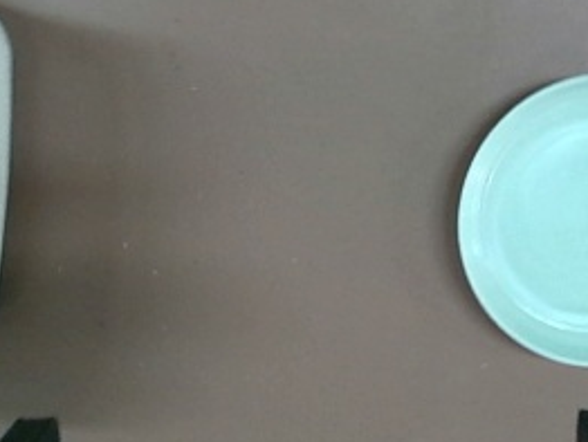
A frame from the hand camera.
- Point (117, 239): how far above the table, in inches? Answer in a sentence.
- It's 0.0 inches up.
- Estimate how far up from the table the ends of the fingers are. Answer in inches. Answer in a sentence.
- I'd estimate 16.9 inches.
